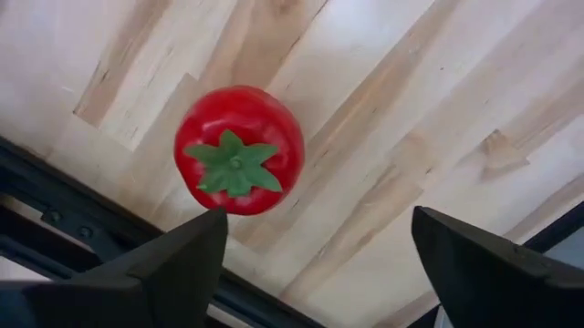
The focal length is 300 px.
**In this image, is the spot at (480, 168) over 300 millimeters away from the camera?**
no

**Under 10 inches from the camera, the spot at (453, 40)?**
yes

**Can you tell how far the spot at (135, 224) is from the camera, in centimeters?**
21 centimeters

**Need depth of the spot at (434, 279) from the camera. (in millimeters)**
93 millimeters

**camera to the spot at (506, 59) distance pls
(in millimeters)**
177 millimeters

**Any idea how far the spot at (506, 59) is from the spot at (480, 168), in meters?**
0.07 meters

